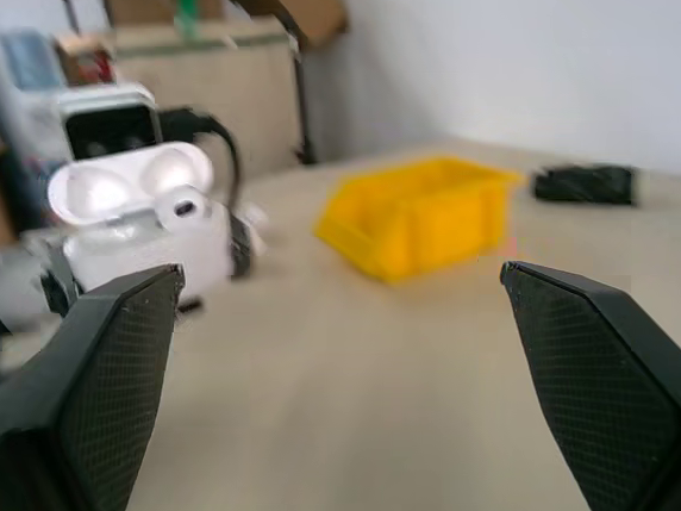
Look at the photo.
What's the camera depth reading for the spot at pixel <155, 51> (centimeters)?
100.7

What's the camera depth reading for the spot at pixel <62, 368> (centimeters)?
5.9

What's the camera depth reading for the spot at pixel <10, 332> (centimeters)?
30.1

